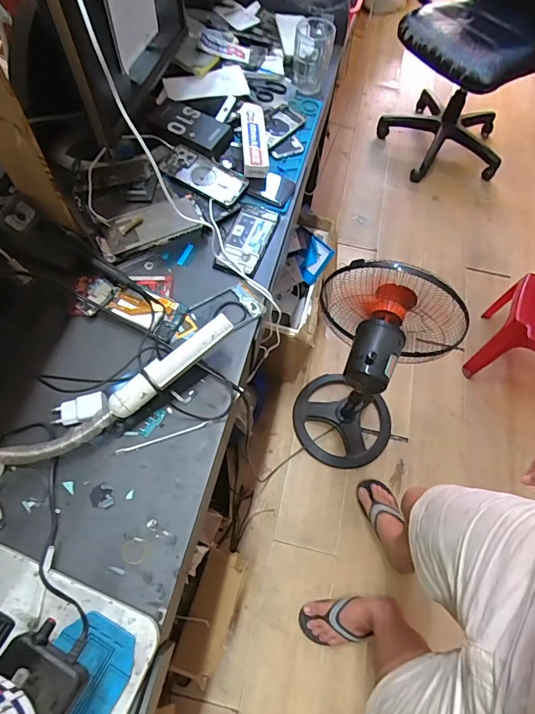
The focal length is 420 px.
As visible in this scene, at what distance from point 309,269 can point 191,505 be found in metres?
0.94

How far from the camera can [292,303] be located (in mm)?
1383

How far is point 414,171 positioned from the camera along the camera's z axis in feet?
6.42

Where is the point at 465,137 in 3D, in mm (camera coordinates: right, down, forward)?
(924, -1024, 1973)

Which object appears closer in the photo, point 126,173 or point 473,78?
point 126,173

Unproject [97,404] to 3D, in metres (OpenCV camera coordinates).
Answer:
(-0.232, 0.064, 0.576)

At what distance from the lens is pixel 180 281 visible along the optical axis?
2.321 feet

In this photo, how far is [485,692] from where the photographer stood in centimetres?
43.8

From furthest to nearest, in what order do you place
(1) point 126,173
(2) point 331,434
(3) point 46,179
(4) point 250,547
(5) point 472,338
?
1. (5) point 472,338
2. (2) point 331,434
3. (4) point 250,547
4. (1) point 126,173
5. (3) point 46,179

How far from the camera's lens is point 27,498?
0.54m

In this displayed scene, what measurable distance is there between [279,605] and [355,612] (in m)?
0.21

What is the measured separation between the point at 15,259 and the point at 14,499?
0.36 metres

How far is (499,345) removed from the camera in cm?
129.3

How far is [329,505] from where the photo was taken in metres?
1.30

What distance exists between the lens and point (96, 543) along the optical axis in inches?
20.55

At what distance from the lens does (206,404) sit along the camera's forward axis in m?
0.62

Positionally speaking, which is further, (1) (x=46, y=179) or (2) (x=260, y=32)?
(2) (x=260, y=32)

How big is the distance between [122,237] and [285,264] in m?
0.70

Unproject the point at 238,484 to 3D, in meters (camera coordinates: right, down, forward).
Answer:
(-0.089, 0.397, 1.312)

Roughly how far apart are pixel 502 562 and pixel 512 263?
5.312ft

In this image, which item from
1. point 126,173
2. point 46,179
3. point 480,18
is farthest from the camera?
point 480,18

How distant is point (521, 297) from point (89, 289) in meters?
1.29
